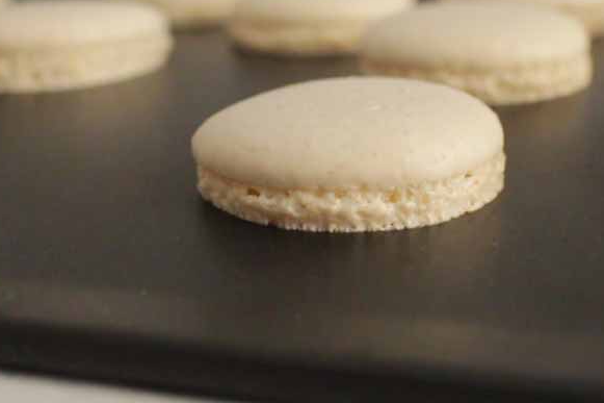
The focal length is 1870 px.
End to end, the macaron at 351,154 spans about 4.1 cm.
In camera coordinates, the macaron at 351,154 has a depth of 24.5 cm.
